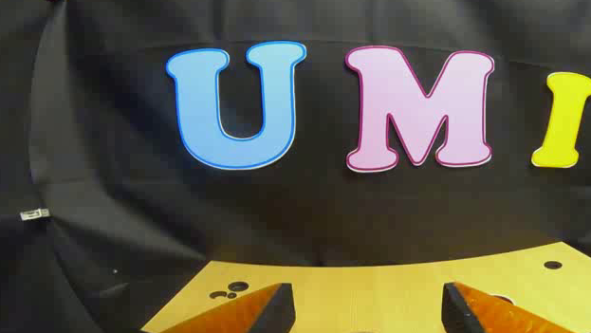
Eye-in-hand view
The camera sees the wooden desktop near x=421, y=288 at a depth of 63.5 cm.
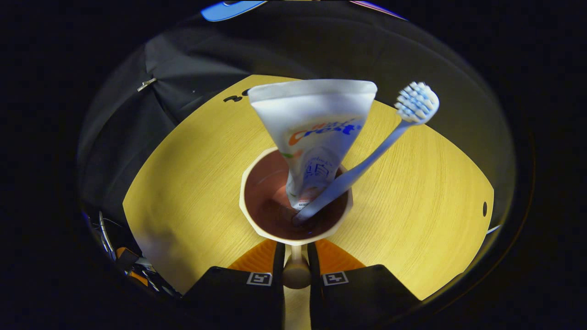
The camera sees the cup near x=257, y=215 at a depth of 9.9 cm.
